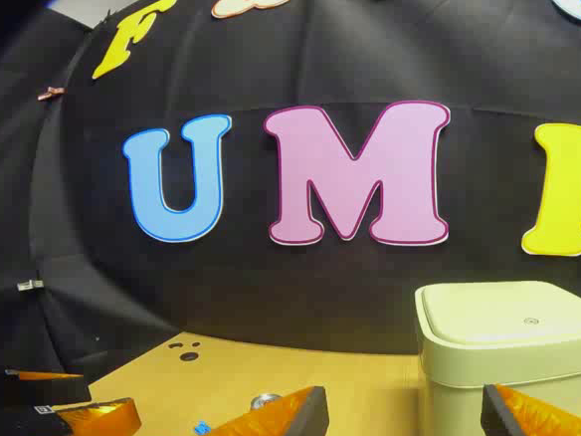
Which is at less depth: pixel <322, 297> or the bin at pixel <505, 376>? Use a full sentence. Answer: Of pixel <322, 297> and the bin at pixel <505, 376>, the shallower in depth is the bin at pixel <505, 376>.
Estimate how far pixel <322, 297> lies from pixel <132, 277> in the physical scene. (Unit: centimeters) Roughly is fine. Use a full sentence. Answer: The estimated distance from pixel <322, 297> to pixel <132, 277> is 55 cm.
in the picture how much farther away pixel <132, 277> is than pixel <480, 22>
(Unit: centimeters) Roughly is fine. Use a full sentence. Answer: Relative to the camera, pixel <132, 277> is deeper than pixel <480, 22> by 38 cm.
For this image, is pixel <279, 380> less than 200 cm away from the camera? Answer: yes
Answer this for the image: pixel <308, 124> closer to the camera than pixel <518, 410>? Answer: no
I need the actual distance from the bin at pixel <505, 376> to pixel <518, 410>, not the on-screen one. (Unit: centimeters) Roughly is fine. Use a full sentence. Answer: Between the bin at pixel <505, 376> and pixel <518, 410>, the distance is 15 cm.
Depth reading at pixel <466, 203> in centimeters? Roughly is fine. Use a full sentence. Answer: The camera is separated from pixel <466, 203> by 52 cm.
